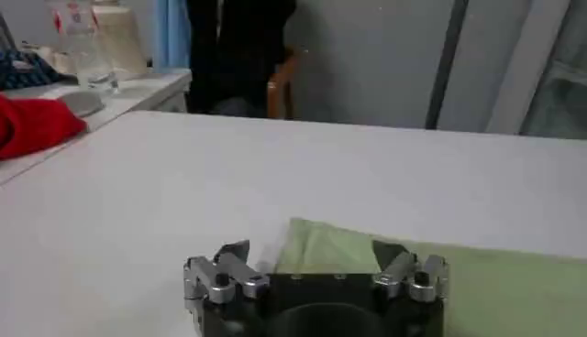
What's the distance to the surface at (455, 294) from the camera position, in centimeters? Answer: 20.8 centimeters
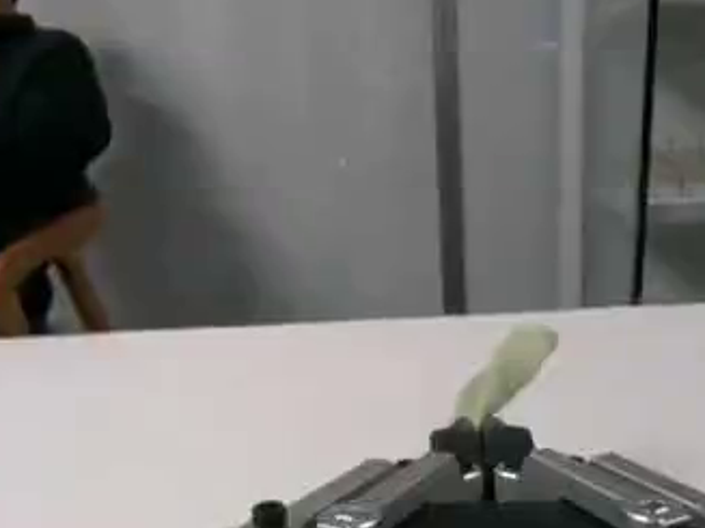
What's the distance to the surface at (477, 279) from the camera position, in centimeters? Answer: 194.0 centimeters
